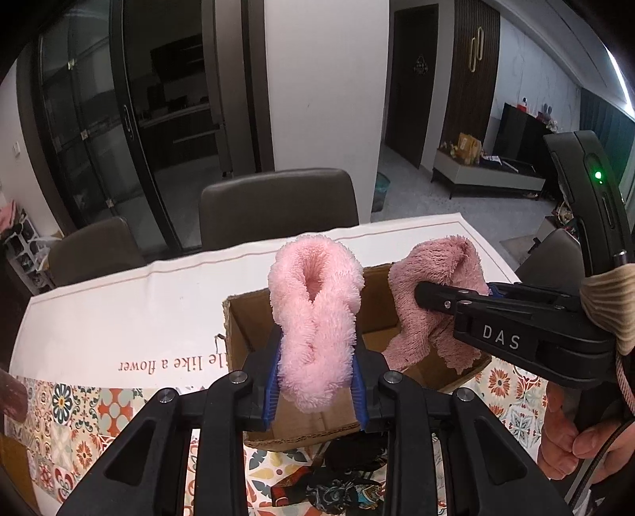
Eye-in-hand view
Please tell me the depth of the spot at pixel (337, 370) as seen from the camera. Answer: 89 mm.
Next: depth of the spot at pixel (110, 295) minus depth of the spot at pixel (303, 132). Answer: -665 mm.
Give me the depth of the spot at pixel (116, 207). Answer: 1166 mm.
